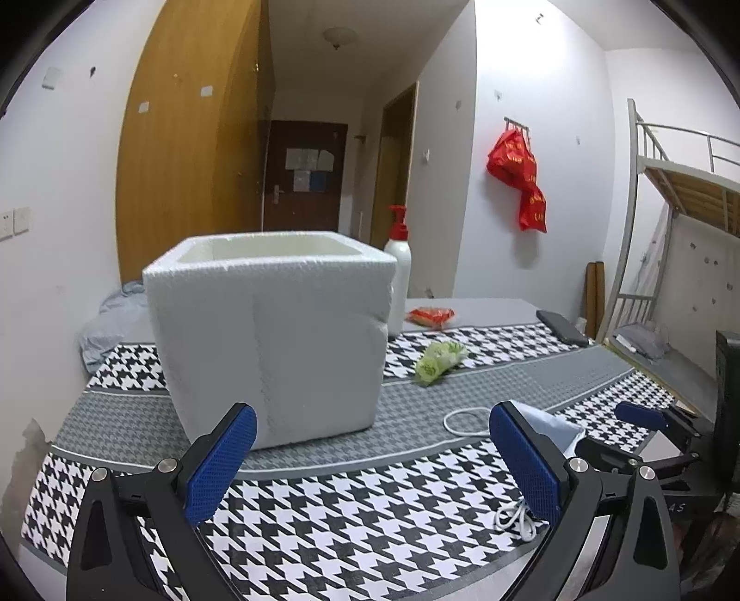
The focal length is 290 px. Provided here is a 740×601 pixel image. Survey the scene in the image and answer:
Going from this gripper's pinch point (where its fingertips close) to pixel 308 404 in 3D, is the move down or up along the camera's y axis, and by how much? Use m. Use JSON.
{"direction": "down", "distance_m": 0.031}

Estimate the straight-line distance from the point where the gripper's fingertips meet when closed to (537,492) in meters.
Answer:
0.085

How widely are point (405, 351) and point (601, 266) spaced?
7.954 ft

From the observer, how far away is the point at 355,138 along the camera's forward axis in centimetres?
313.9

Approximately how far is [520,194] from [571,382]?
1.457 m

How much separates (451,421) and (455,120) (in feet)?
5.591

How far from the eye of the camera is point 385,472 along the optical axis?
0.214m

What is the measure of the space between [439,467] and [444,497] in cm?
3.3

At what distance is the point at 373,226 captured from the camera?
9.261 feet

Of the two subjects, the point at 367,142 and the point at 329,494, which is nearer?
the point at 329,494

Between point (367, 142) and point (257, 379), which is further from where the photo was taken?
point (367, 142)

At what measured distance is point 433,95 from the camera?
4.864 ft

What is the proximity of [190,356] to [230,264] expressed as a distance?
0.224ft

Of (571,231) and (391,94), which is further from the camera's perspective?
(391,94)

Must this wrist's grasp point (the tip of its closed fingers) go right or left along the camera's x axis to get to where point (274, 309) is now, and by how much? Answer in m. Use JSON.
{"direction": "left", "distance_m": 0.062}

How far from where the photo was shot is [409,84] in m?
1.785

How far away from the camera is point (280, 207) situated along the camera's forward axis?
3.442 m

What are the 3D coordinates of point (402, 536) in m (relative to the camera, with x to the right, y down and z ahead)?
(0.022, 0.151, 0.158)

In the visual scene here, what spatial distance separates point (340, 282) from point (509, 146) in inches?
60.90

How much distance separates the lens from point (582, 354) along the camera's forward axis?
1.444ft

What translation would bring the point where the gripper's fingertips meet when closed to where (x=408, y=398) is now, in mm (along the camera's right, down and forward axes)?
(41, 52, 179)

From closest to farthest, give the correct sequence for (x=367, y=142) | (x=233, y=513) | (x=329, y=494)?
(x=233, y=513)
(x=329, y=494)
(x=367, y=142)

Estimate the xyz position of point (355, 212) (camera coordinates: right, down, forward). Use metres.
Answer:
(-0.215, -1.404, 3.492)

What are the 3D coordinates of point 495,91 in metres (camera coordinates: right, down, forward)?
(0.695, -1.296, 1.093)

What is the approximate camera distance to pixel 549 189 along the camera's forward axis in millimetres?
1436

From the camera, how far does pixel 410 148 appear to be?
6.225 feet

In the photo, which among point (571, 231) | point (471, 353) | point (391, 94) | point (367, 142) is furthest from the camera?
point (367, 142)
